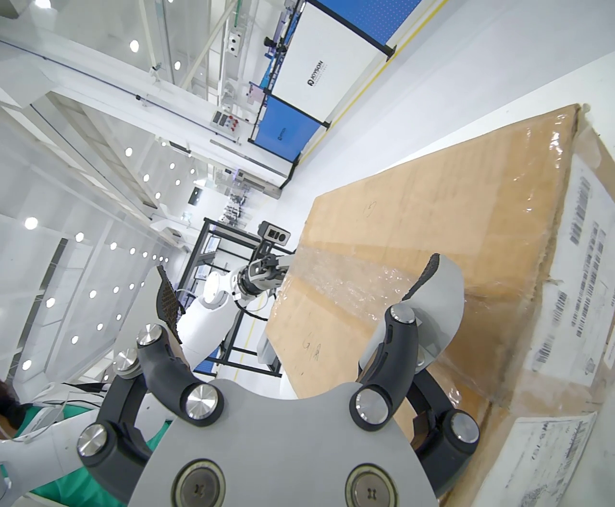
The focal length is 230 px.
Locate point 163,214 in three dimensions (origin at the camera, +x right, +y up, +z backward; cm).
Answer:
(-316.0, 82.3, -563.3)

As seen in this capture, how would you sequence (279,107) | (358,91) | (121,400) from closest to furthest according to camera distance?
(121,400) < (358,91) < (279,107)

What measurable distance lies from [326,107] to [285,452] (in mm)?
4066

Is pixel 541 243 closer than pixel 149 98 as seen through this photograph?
Yes

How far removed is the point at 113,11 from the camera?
10.327 feet

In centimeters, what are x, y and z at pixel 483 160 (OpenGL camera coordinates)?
(11.2, 5.2, -12.8)

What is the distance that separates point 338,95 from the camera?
317.8 cm

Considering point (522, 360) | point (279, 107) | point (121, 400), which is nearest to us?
point (121, 400)

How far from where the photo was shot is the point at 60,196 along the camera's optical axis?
390.4 cm

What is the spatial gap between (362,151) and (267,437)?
2.547 metres

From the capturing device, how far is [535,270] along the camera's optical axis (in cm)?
9.7

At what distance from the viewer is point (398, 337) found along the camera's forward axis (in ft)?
0.226

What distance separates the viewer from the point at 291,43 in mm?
2738

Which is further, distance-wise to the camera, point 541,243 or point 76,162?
point 76,162

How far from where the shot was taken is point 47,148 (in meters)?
3.567

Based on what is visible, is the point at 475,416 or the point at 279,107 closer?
the point at 475,416

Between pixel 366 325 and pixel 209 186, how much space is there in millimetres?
5788

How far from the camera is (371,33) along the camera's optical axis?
2.316 m

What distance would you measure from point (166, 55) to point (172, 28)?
50.7cm

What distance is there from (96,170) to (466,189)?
554.7 centimetres

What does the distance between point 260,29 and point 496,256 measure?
5286mm

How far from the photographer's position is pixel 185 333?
1.575 ft

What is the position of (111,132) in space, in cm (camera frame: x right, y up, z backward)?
(-320.6, 205.3, -399.2)
